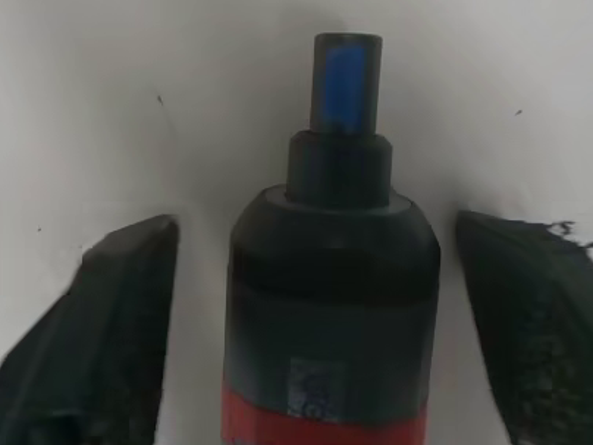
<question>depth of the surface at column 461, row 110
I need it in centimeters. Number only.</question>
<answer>10.7</answer>
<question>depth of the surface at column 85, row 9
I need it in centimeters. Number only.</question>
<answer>11.0</answer>
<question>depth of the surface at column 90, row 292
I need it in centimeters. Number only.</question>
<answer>7.5</answer>
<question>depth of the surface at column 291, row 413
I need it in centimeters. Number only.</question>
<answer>8.5</answer>
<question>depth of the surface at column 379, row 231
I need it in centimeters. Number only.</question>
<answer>8.5</answer>
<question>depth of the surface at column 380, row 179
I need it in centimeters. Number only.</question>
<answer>8.9</answer>
